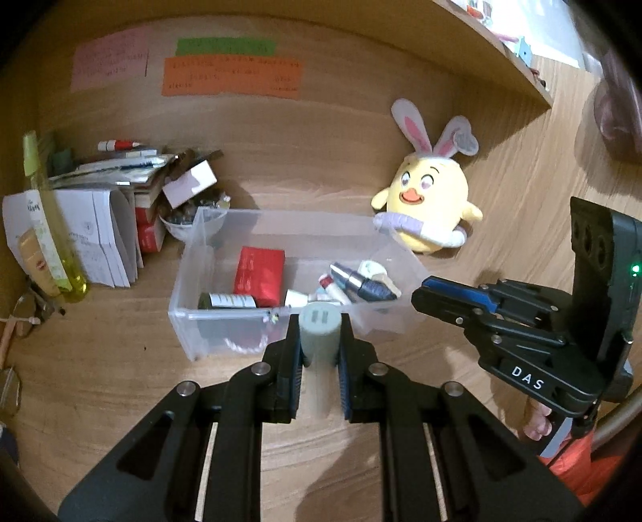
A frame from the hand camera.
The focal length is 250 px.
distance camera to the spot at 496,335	10.2 cm.
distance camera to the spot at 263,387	7.4 cm.
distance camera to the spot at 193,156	28.1 cm.
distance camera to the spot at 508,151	30.0 cm.
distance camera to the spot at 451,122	37.0 cm.
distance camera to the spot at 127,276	23.7 cm.
